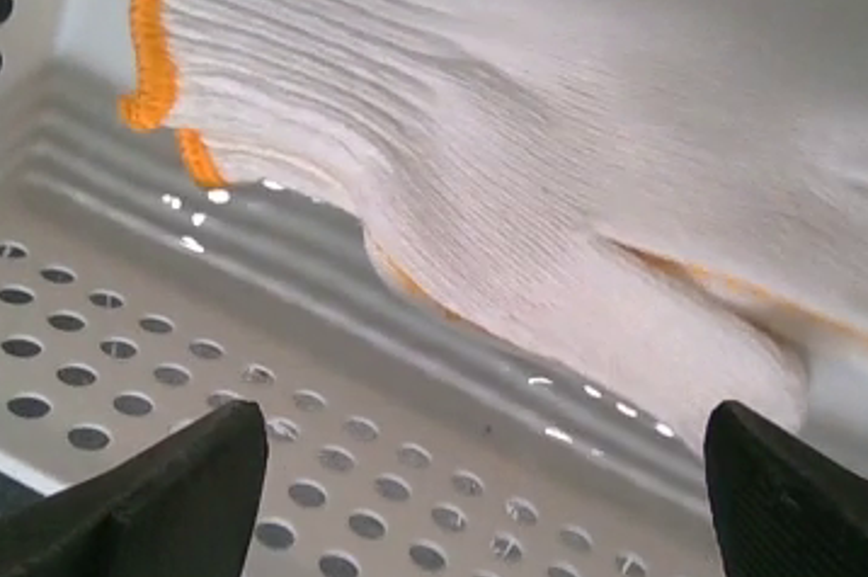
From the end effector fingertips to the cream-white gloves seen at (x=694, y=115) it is 3.6 inches.
